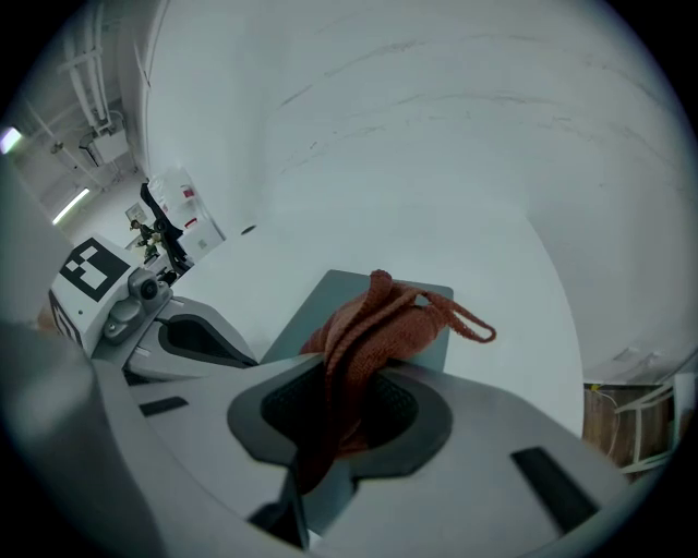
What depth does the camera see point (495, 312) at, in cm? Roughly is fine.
Around 12 cm
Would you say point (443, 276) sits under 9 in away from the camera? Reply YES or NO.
YES
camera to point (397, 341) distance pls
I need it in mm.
Around 81 mm
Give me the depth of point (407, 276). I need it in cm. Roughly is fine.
Around 19 cm
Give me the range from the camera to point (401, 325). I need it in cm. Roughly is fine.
Around 8 cm
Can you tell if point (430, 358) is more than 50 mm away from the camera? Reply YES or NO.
YES
